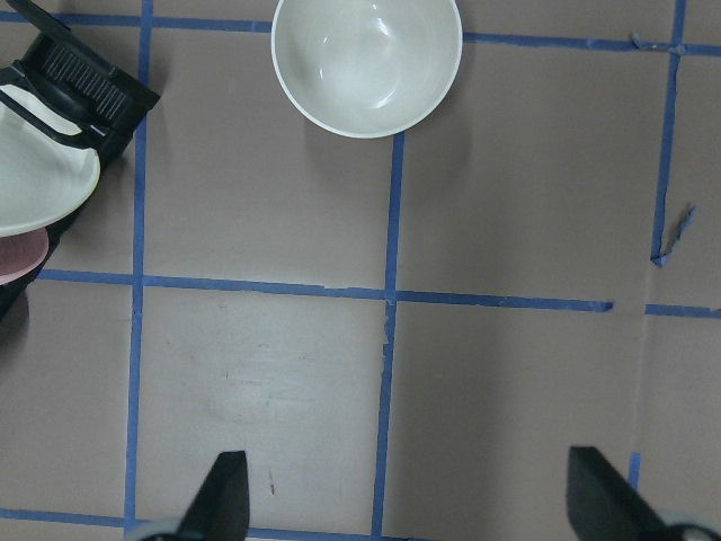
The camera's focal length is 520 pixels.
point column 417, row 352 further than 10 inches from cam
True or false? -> true
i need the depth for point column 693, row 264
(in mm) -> about 479 millimeters
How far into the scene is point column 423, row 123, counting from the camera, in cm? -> about 47.7 centimeters
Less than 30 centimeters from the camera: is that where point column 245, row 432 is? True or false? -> false
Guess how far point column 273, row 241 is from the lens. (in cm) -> about 48.8 centimeters
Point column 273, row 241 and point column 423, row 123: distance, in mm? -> about 176 millimeters
